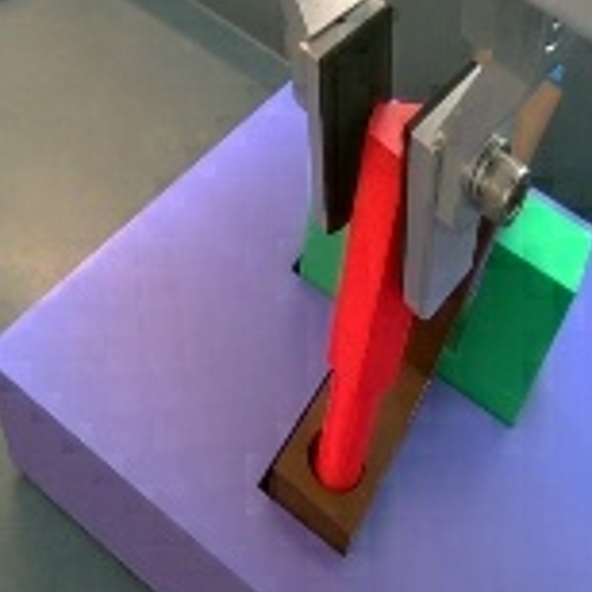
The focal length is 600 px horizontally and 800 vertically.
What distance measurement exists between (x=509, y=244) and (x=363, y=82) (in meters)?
0.088

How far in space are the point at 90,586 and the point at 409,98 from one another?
31.6 cm

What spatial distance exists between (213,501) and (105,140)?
0.235 meters

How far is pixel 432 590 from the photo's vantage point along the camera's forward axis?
0.184 m

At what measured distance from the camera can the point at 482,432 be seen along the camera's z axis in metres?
0.223

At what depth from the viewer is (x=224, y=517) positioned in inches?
7.47

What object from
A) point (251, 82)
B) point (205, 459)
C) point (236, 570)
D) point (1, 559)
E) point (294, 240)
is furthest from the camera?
point (251, 82)

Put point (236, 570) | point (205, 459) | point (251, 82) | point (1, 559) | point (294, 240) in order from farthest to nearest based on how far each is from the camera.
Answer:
1. point (251, 82)
2. point (294, 240)
3. point (1, 559)
4. point (205, 459)
5. point (236, 570)

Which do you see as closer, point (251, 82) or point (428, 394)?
point (428, 394)

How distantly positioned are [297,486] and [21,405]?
0.099m

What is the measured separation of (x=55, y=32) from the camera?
0.432 metres

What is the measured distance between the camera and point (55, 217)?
1.093ft

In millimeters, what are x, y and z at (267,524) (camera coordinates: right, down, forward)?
(-9, 55, 190)

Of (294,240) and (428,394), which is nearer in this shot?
(428,394)

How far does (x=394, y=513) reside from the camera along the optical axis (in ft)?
0.649

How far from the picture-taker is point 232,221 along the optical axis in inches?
10.60

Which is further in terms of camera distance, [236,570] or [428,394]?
[428,394]

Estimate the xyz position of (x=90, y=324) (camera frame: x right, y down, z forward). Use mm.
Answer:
(-74, 8, 226)

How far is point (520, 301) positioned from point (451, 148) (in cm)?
10.8

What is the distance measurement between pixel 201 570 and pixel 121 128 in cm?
25.1

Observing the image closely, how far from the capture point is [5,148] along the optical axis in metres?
0.359

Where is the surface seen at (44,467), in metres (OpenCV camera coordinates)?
(-0.092, 0.048, 0.228)

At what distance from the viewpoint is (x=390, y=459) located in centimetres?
19.8
